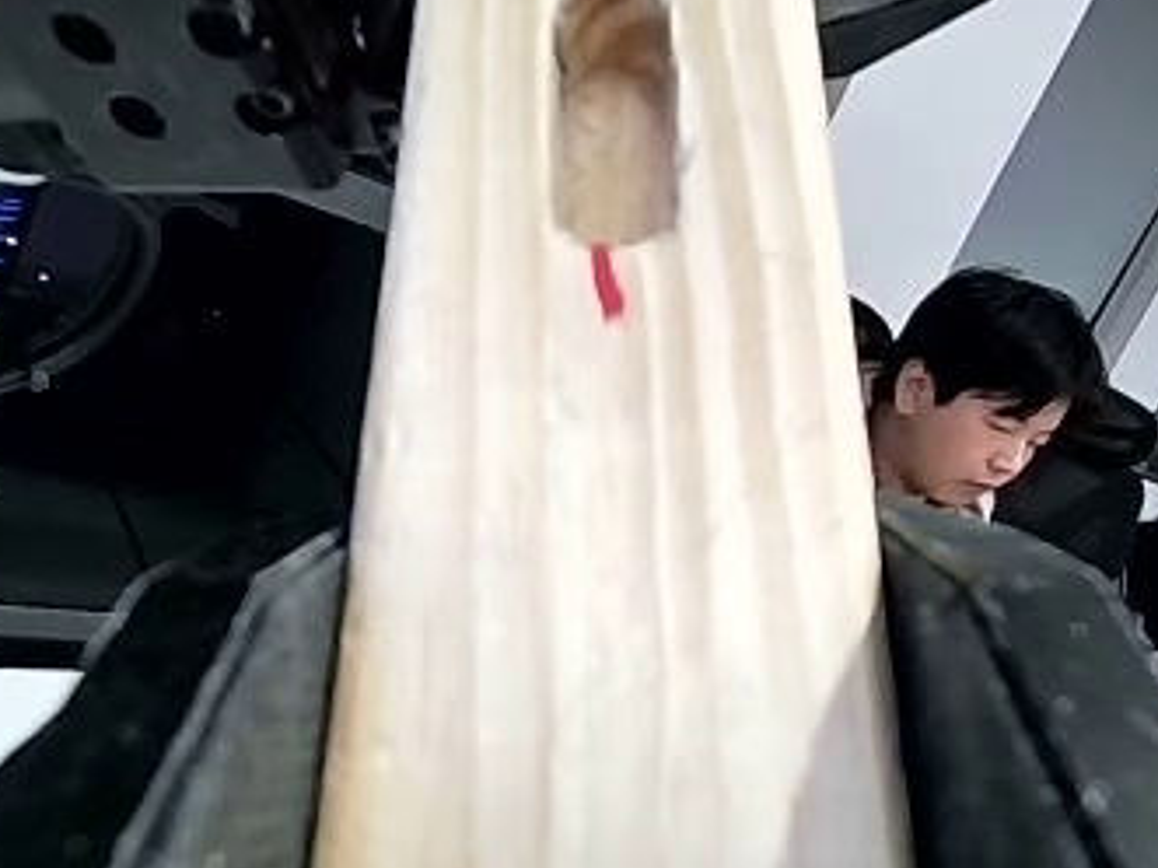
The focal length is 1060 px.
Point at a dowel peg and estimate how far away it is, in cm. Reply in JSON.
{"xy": [610, 113], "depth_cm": 9.7}
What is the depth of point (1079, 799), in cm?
5.5
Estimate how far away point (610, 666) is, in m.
0.08
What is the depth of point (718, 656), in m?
0.08
